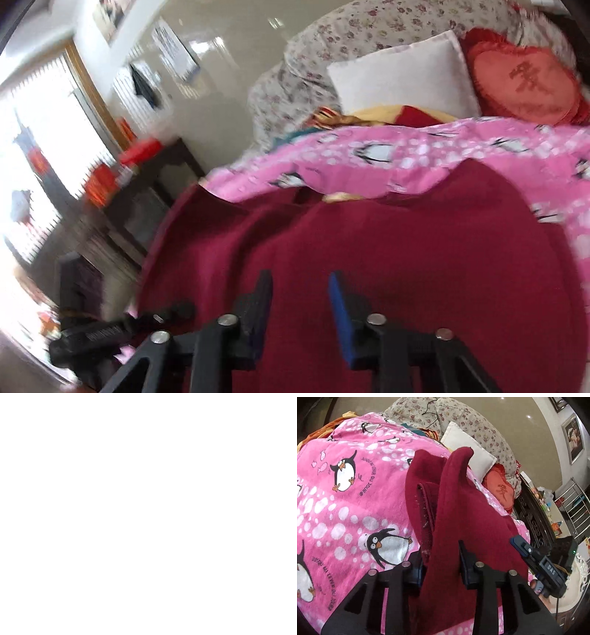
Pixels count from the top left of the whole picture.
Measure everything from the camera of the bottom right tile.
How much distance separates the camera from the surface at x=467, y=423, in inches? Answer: Around 21.0 in
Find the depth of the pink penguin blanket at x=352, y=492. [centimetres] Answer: Around 9.4 cm
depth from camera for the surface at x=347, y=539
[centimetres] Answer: Around 8.5 cm
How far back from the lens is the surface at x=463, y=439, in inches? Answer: Around 21.4 in
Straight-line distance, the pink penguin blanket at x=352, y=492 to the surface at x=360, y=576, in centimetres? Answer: Around 9.0 cm
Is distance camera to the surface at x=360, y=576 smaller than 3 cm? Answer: No
